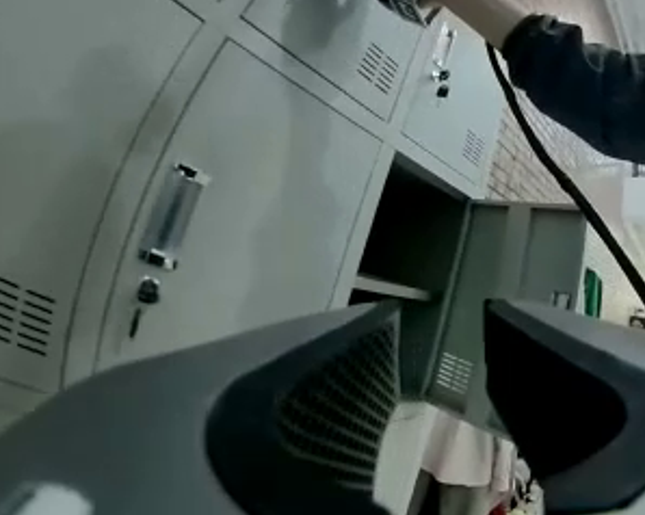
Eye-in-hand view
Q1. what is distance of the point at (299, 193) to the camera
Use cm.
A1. 43.2 centimetres.

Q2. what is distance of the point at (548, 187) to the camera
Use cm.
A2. 181.3 centimetres.

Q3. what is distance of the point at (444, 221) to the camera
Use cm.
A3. 68.0 centimetres.

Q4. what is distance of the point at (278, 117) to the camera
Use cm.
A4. 39.3 centimetres.

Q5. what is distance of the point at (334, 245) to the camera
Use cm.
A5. 47.4 centimetres.

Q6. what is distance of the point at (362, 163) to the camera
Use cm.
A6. 47.0 centimetres.

